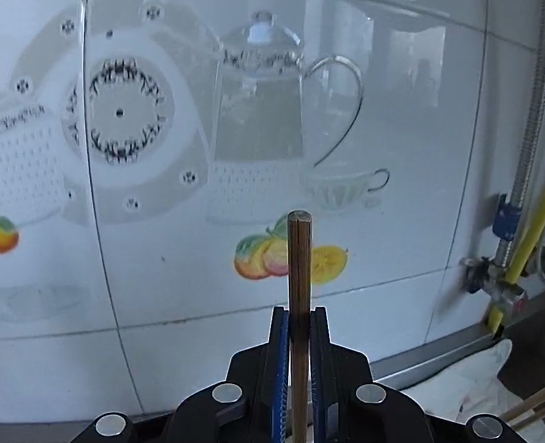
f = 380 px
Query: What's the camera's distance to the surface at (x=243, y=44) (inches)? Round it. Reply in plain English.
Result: The camera is separated from the surface at (x=243, y=44) by 9 in.
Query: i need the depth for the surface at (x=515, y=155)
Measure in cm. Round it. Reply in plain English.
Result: The z-distance from the camera to the surface at (x=515, y=155) is 36 cm.
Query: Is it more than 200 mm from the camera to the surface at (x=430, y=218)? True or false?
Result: true
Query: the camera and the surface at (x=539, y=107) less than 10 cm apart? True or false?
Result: false
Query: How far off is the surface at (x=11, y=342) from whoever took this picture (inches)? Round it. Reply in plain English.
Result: The range from the camera to the surface at (x=11, y=342) is 10 in.
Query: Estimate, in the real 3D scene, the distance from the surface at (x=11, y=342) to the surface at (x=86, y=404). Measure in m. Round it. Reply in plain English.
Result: Straight-line distance, the surface at (x=11, y=342) to the surface at (x=86, y=404): 0.10 m.
